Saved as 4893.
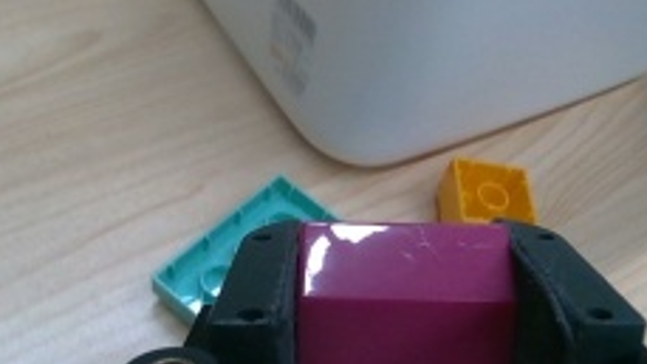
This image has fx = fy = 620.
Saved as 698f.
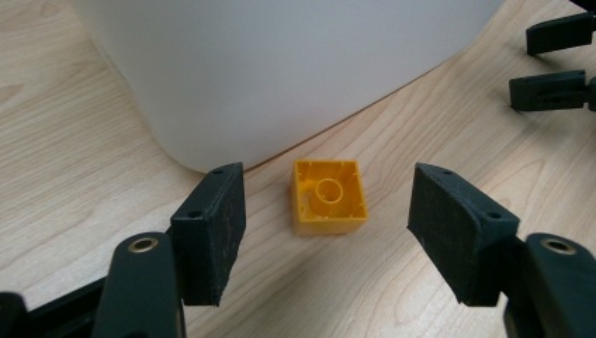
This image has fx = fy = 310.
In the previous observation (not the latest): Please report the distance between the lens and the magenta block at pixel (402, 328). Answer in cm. About 9.0 cm
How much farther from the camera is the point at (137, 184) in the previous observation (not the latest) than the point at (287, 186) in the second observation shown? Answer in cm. 6.6 cm
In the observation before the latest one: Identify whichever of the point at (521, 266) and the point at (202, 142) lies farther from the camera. The point at (202, 142)
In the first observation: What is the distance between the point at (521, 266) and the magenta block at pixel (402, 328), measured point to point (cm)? About 2.0 cm
